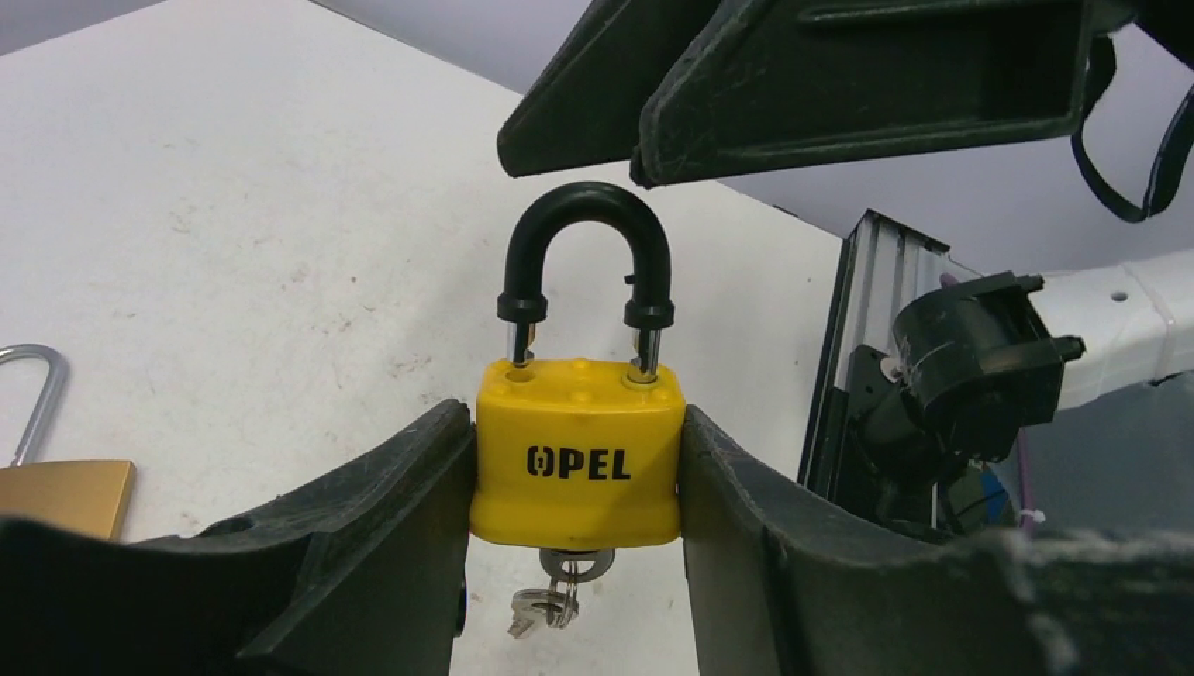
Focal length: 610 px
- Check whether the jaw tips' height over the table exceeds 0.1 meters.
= yep
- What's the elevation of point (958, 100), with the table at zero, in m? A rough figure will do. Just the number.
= 0.29
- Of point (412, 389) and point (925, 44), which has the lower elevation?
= point (412, 389)
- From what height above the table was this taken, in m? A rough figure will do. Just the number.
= 0.33
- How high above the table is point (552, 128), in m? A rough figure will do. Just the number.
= 0.24
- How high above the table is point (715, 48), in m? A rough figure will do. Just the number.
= 0.29
